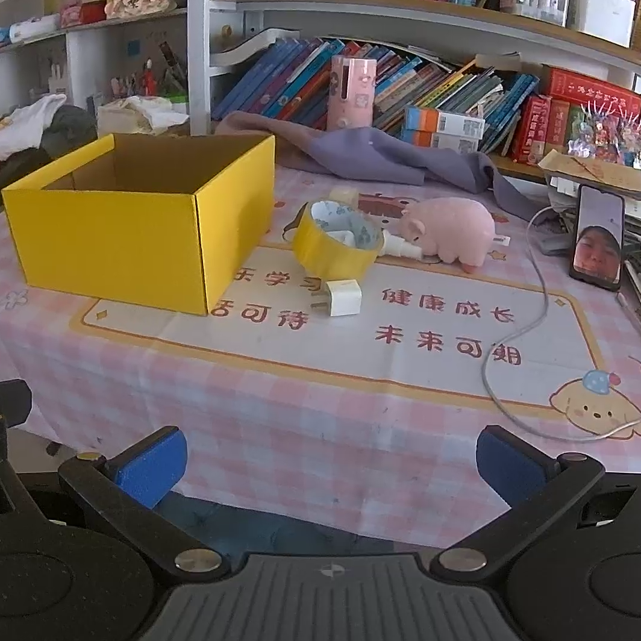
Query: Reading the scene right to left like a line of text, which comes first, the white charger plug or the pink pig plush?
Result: the pink pig plush
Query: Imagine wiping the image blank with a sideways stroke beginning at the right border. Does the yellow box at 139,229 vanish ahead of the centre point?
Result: no
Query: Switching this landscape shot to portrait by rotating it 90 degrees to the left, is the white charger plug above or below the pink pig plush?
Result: below
